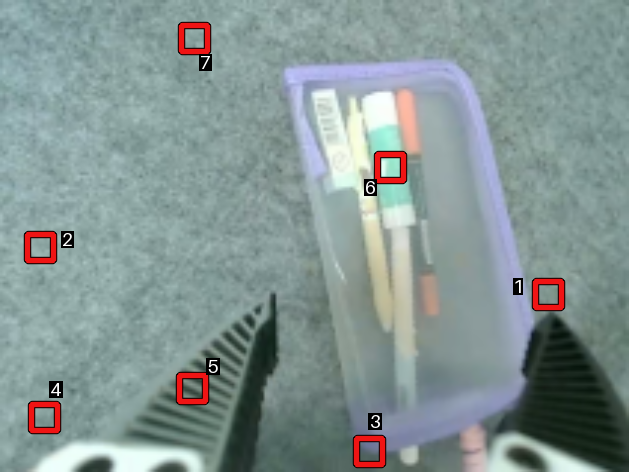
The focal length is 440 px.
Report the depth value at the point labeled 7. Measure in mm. Looks like 255 mm.
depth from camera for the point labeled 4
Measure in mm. The point labeled 4 sits about 225 mm away.
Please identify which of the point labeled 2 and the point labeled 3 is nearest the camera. The point labeled 2, by the look of it.
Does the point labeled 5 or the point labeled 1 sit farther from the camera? The point labeled 1 is the farther one.
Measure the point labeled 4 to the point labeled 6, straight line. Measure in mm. ~233 mm
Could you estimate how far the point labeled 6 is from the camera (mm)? The point labeled 6 sits about 274 mm away.
